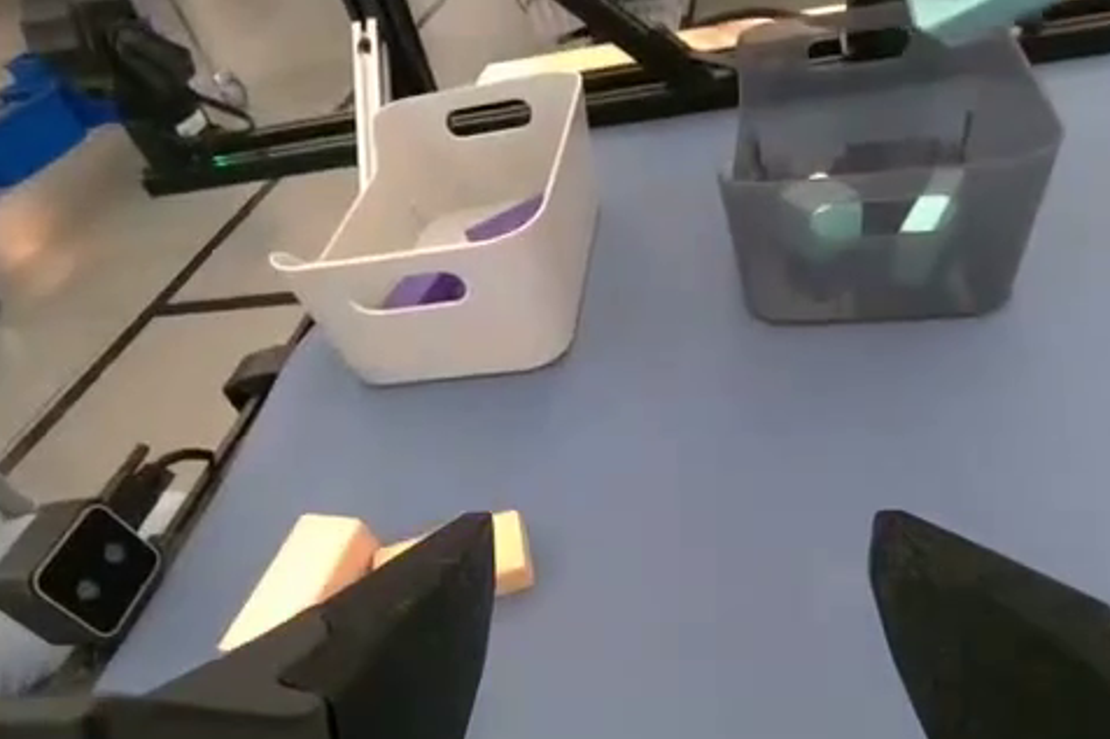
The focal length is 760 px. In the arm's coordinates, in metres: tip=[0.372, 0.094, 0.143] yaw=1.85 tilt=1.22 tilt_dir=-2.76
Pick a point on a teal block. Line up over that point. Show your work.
Teal block: at (943, 22)
Where the gripper would land: below the image
Gap right in the image ~ 0.092 m
Gap up in the image ~ 0.175 m
Image right, in the arm's axes = (cos(yaw), sin(yaw)) = (cos(1.85), sin(1.85)) = (-0.276, 0.961)
Image up, in the arm's axes = (-sin(yaw), cos(yaw)) = (-0.961, -0.276)
Move = gap right * image right + gap up * image up = 0.092 * (-0.276, 0.961) + 0.175 * (-0.961, -0.276) = (-0.194, 0.040) m
New position = tip + move = (0.372, 0.094) + (-0.194, 0.040) = (0.178, 0.134) m
Distance to move = sqrt((-0.194)**2 + 0.040**2) = 0.198 m
Already lined up (within 0.02 m)? 0.198 >= 0.02, so no
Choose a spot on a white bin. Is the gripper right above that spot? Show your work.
White bin: at (451, 178)
Where the gripper would land: below the image
Gap right in the image ~ -0.146 m
Gap up in the image ~ 0.408 m
Image right, in the arm's axes = (cos(yaw), sin(yaw)) = (cos(1.85), sin(1.85)) = (-0.276, 0.961)
Image up, in the arm's axes = (-sin(yaw), cos(yaw)) = (-0.961, -0.276)
Move = gap right * image right + gap up * image up = -0.146 * (-0.276, 0.961) + 0.408 * (-0.961, -0.276) = (-0.352, -0.253) m
New position = tip + move = (0.372, 0.094) + (-0.352, -0.253) = (0.020, -0.159) m
Distance to move = sqrt((-0.352)**2 + (-0.253)**2) = 0.433 m
Lined up (within 0.02 m)? 0.433 >= 0.02, so no
